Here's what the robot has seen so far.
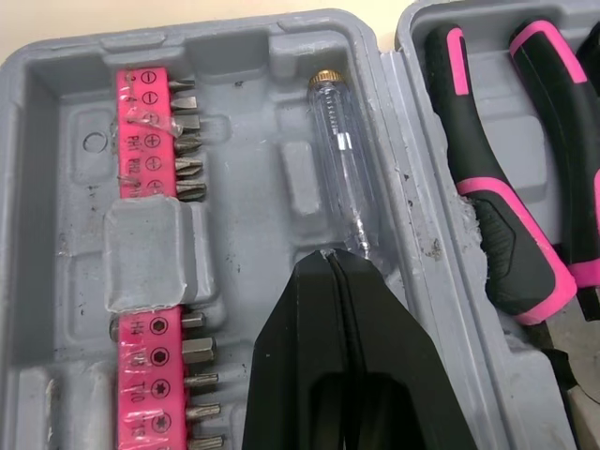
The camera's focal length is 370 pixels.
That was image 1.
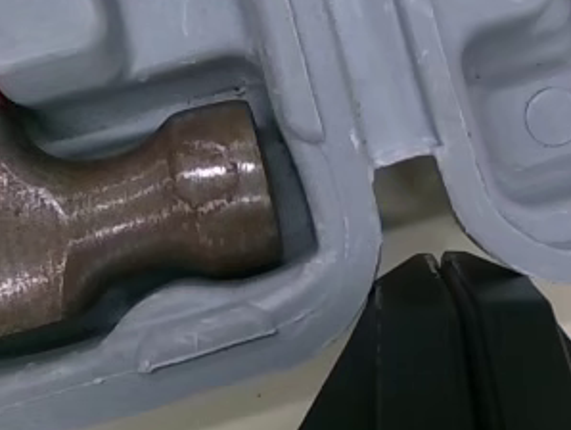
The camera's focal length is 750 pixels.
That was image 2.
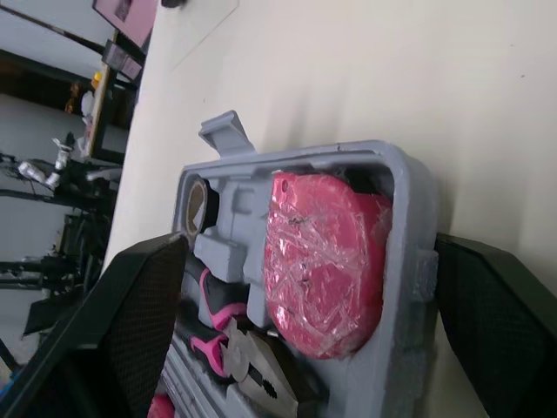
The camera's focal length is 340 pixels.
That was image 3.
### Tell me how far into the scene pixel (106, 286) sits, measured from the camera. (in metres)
Approx. 0.064 meters.

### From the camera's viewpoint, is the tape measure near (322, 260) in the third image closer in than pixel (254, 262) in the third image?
Yes.

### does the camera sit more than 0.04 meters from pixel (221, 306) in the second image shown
Yes.

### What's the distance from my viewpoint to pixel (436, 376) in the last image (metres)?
Approx. 0.092 meters.

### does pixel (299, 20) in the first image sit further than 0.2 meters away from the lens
No.

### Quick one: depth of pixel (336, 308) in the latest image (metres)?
Approx. 0.096 meters.

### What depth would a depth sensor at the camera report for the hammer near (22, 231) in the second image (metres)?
Approx. 0.091 meters.

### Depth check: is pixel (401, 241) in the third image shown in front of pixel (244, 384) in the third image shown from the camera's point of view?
Yes.

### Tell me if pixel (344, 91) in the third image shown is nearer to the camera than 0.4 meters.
Yes.

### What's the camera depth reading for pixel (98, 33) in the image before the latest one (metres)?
Approx. 0.093 meters.

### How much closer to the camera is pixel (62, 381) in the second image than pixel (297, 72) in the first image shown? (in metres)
0.034 meters.

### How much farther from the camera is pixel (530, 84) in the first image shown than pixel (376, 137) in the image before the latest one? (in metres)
0.041 meters.

